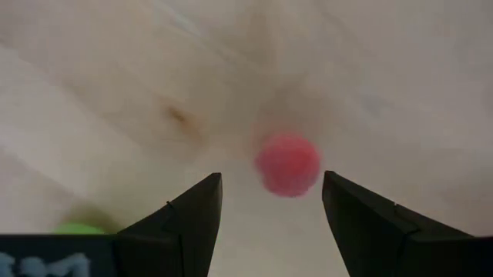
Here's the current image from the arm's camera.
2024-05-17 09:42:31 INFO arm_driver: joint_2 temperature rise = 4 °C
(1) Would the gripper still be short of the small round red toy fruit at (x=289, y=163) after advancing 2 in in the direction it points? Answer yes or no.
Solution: no
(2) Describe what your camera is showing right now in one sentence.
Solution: A blurry view of a pale, brown-marked surface with a small round pinkish-red object near the tips of two black gripper fingers, and a bit of green at the lower left.
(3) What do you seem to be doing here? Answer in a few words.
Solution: Reaching to grasp a small object
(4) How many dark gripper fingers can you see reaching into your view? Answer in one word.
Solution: Two
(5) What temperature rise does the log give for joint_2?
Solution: The log gives a temperature rise of 4 °C for joint_2.
